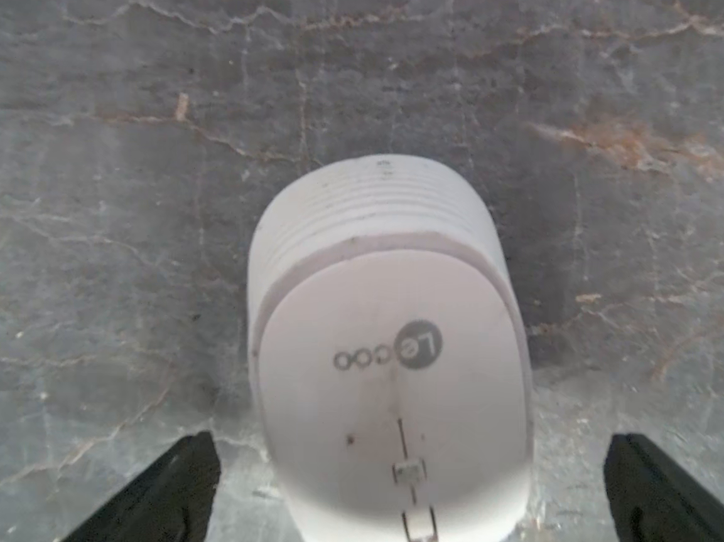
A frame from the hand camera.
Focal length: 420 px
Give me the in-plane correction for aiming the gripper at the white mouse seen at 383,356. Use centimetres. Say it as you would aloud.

Left: zero centimetres, up: three centimetres.

